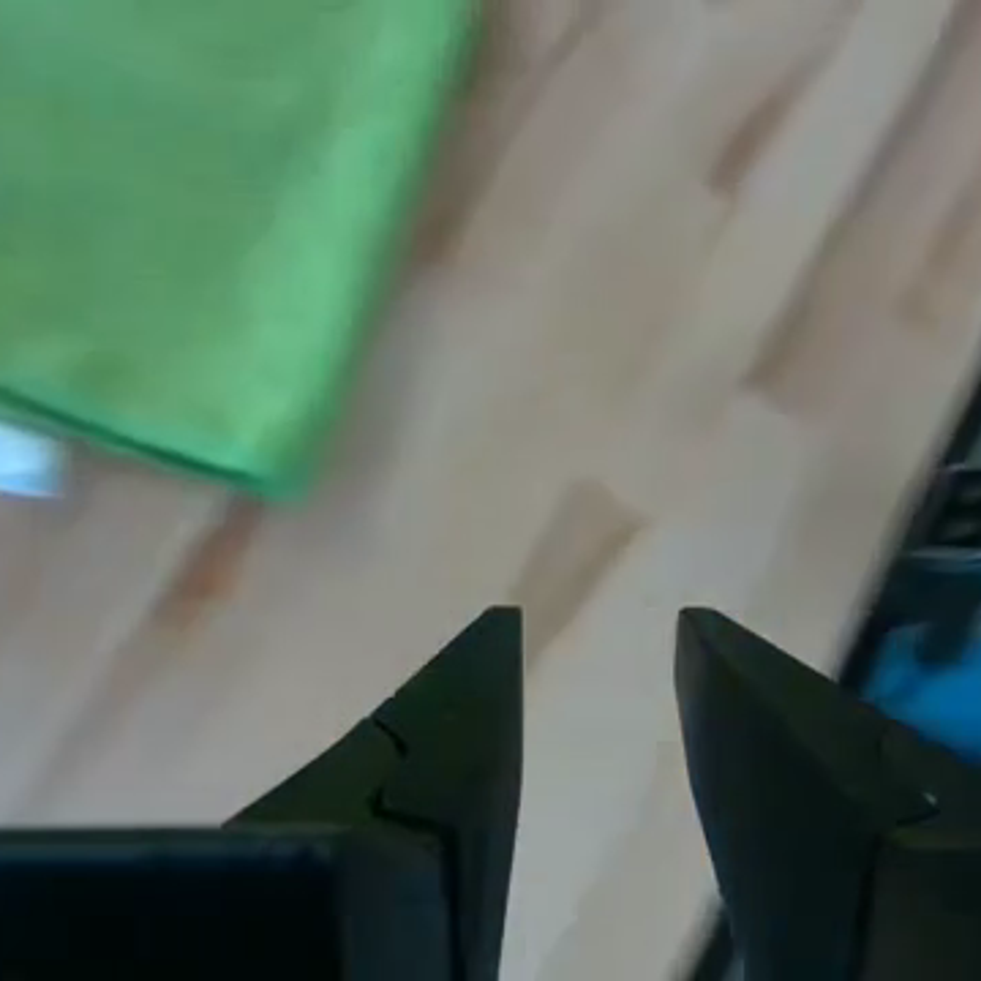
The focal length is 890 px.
Along the gripper's pointing direction, the small white tag at x=14, y=461 lies ahead of the fingertips by 14.4 centimetres.
The side offset from the fingertips to the small white tag at x=14, y=461 works out to 16.0 centimetres left.
